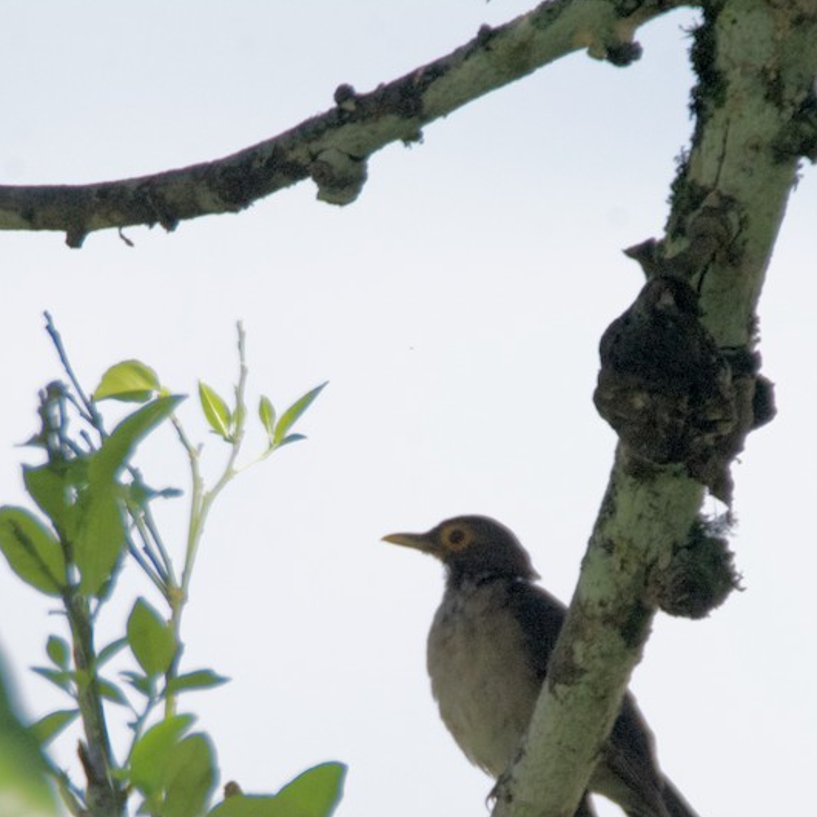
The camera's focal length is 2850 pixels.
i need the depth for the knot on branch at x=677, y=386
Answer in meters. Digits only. 1.23
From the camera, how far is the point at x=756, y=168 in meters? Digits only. 1.22
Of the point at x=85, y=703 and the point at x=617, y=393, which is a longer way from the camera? point at x=617, y=393
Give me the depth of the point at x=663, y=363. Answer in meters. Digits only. 1.22
